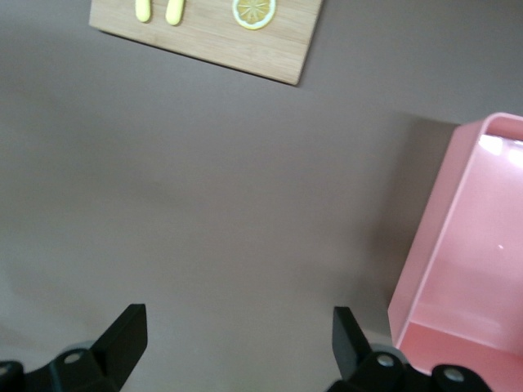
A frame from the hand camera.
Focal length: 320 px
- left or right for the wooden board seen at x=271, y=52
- right
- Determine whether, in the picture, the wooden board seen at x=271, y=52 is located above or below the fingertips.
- above
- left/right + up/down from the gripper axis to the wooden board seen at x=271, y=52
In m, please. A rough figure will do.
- right by 0.03 m / up by 0.23 m
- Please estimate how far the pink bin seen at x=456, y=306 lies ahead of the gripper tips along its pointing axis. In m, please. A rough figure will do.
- around 0.29 m
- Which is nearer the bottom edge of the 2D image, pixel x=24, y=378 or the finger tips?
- pixel x=24, y=378
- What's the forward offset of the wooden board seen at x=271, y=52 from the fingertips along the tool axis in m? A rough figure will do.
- around 0.31 m
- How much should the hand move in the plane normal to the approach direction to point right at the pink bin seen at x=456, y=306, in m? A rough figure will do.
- right by 0.30 m / down by 0.14 m
